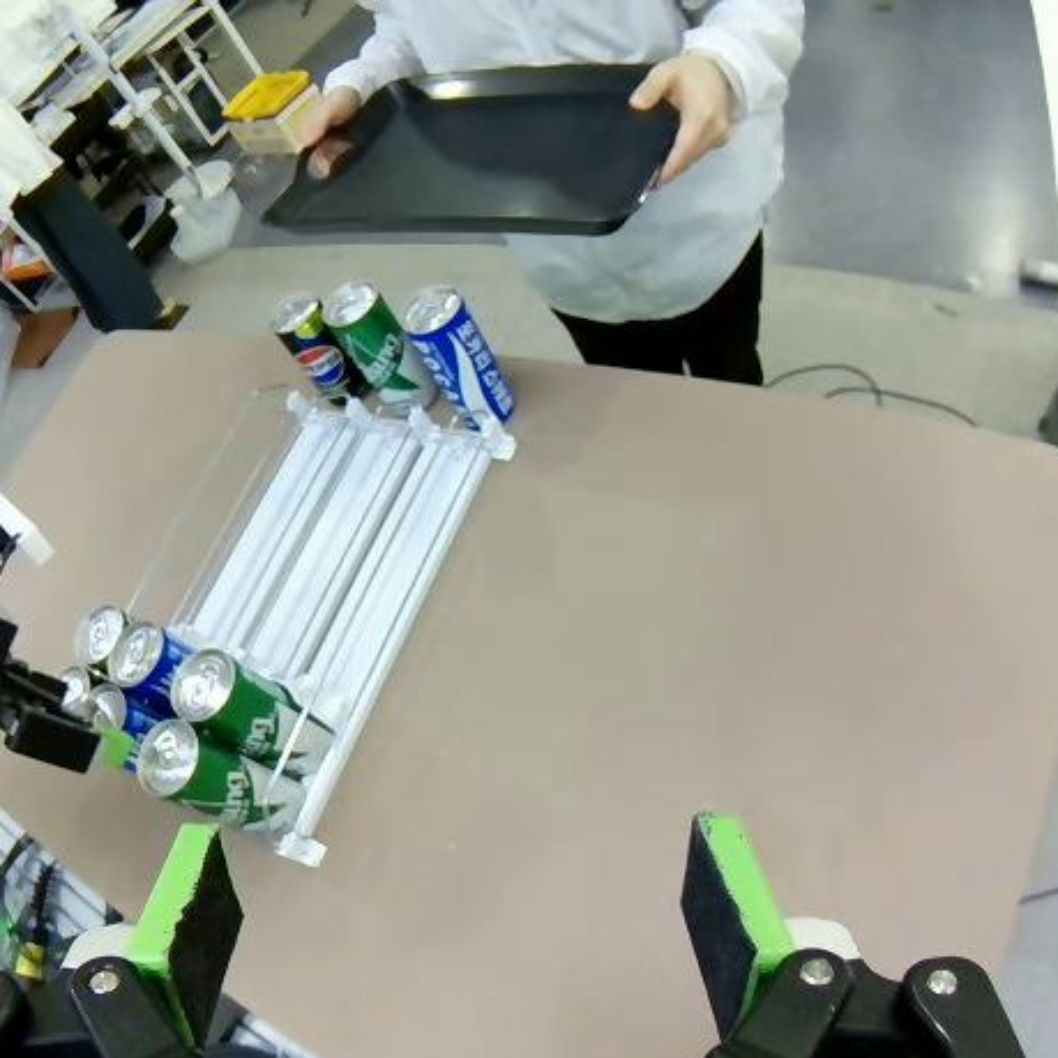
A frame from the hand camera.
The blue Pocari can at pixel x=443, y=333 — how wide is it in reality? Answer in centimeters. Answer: 5.1 cm
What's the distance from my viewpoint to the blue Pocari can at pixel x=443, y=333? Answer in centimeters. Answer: 62.8 cm
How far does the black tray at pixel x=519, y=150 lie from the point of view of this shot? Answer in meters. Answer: 0.605 m
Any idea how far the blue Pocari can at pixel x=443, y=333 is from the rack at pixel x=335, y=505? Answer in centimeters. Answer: 19.5 cm
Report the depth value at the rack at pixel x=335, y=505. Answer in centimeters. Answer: 74.0 cm
